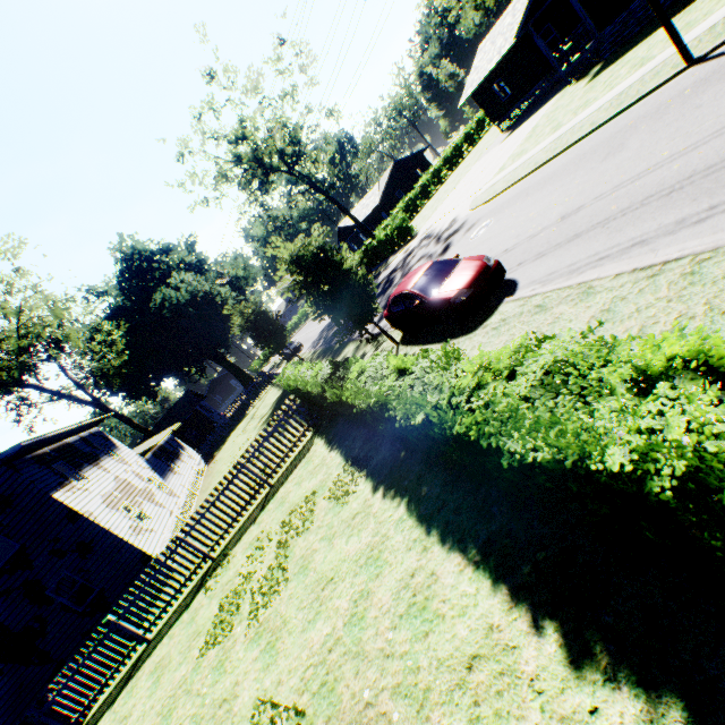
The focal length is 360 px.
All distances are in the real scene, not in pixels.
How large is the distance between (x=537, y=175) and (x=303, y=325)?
57.7 metres

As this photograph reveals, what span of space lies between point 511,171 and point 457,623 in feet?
66.2

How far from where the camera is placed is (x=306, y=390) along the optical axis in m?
13.2

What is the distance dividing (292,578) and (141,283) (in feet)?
195

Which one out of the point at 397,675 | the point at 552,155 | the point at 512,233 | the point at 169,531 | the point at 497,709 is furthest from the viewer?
the point at 169,531

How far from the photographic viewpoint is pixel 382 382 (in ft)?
22.7

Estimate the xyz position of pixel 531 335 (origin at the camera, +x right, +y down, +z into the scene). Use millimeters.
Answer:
(3210, -505, 6871)

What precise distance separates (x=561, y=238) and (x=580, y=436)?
26.8ft

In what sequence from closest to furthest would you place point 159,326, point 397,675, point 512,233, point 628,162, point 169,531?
1. point 397,675
2. point 628,162
3. point 512,233
4. point 169,531
5. point 159,326

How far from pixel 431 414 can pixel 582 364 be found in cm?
182

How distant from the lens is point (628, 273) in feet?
19.5

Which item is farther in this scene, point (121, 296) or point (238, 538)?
point (121, 296)

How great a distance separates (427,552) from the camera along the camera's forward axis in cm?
531

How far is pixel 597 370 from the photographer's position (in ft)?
9.04

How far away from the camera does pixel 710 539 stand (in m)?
2.41

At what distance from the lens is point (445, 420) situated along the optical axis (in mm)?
4156

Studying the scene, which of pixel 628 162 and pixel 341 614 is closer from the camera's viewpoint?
pixel 341 614

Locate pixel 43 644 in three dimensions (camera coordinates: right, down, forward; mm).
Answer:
(-12824, 11321, 14578)

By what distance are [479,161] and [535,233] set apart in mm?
26684

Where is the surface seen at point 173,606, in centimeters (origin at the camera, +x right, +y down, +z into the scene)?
(-667, 863, 1282)

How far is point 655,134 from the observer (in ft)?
29.2

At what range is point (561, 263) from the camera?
26.8 ft

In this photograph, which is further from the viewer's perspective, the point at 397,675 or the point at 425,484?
the point at 425,484
